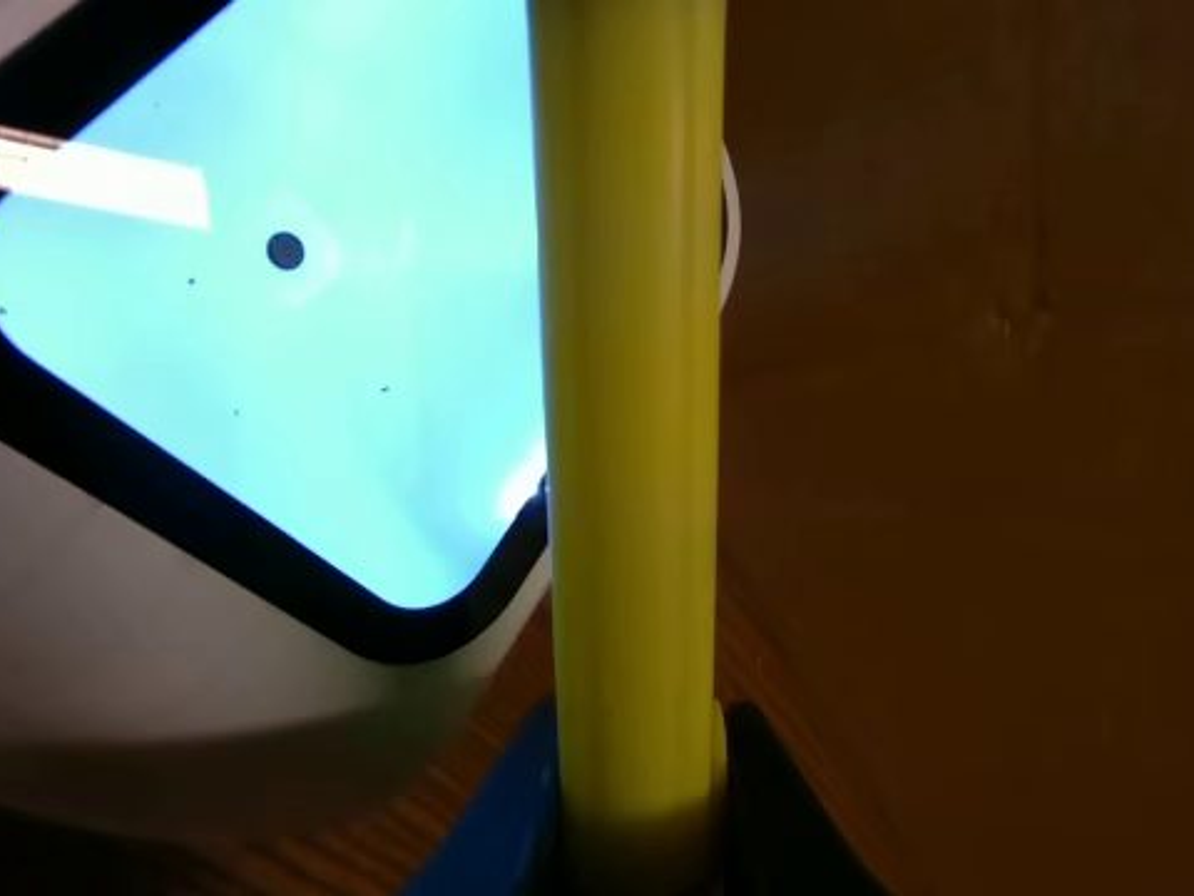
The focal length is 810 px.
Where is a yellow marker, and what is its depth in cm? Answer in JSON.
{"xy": [628, 53], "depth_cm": 5.5}
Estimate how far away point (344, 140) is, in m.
0.09
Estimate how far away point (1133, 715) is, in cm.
28.8
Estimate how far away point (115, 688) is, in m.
0.08
